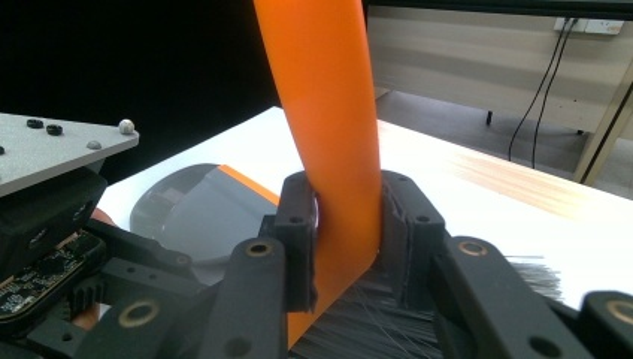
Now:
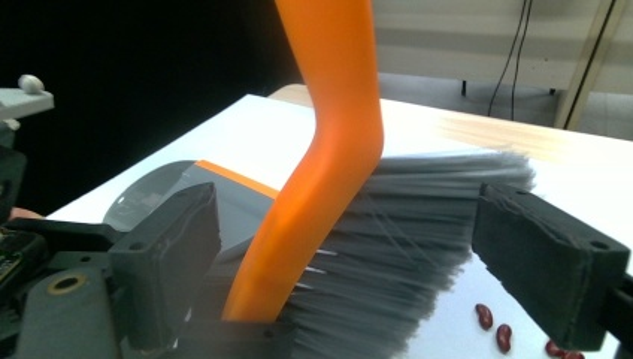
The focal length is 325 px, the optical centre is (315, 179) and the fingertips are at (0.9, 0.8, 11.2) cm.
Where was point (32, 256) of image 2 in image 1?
[92, 259]
